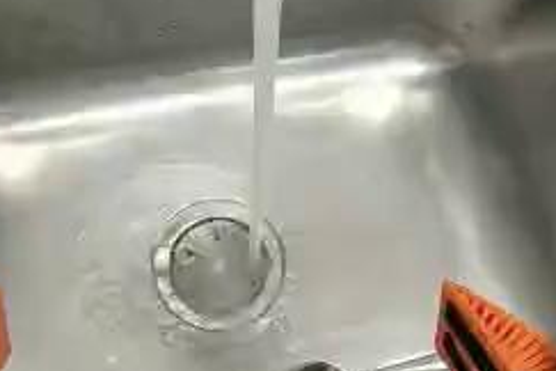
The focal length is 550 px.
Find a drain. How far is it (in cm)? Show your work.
Pixel: (207, 285)
Opposite edges: (219, 200), (219, 330)
Apparent size = 330 - 200 = 130 px
Actual size: about 11.2 cm
Depth = focal length * actual size / apparent size = 550 * 11.2 / 130 = 47.4 cm
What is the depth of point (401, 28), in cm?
48.5
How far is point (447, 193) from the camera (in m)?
0.48
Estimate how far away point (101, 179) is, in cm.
49.2
